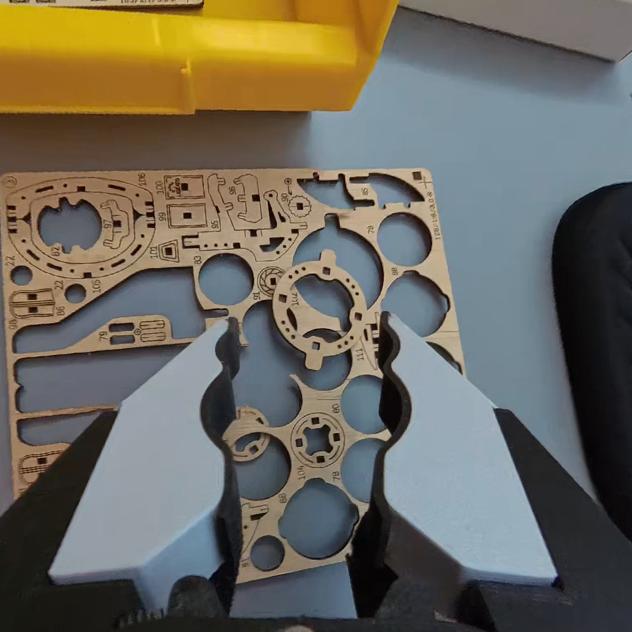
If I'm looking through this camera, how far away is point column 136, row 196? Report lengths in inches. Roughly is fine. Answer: about 7 in
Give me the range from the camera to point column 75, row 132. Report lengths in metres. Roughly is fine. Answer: about 0.18 m
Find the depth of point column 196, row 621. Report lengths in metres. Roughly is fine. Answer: about 0.05 m
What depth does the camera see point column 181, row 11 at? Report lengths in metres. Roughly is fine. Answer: about 0.20 m
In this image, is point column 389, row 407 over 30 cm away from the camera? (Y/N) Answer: N
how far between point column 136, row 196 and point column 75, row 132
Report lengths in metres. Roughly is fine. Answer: about 0.04 m
